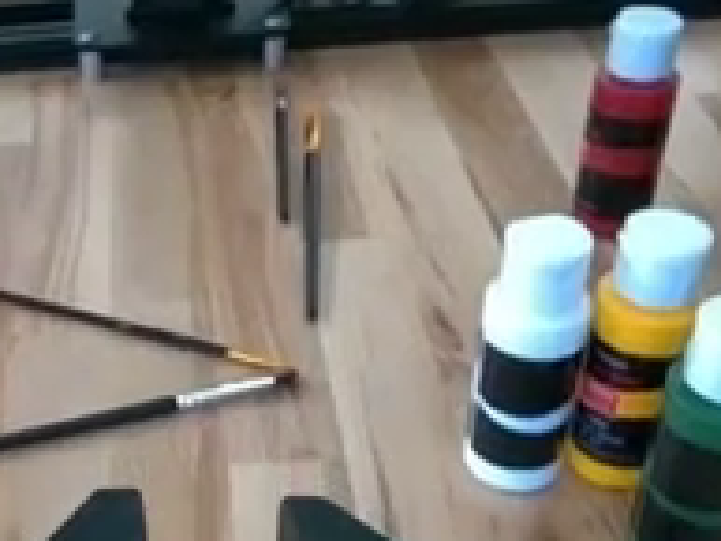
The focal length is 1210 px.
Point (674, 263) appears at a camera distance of sixteen inches.
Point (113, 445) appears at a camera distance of eighteen inches.
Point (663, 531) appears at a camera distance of sixteen inches.
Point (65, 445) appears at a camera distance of eighteen inches.
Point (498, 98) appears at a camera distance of twenty-seven inches.
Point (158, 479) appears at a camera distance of seventeen inches.
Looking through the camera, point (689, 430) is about fifteen inches away.
